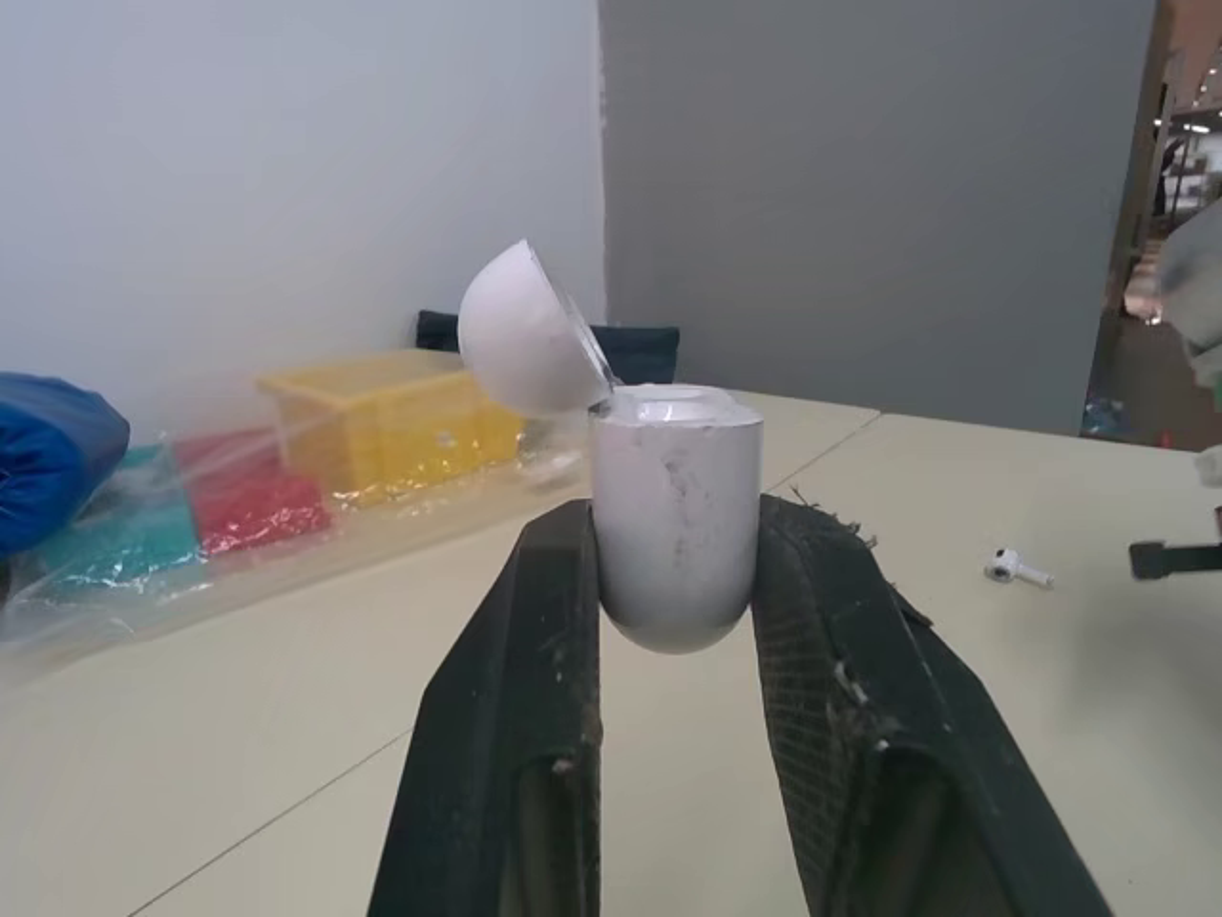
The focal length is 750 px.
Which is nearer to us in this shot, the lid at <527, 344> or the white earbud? the lid
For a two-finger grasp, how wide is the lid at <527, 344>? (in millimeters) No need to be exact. 15 mm
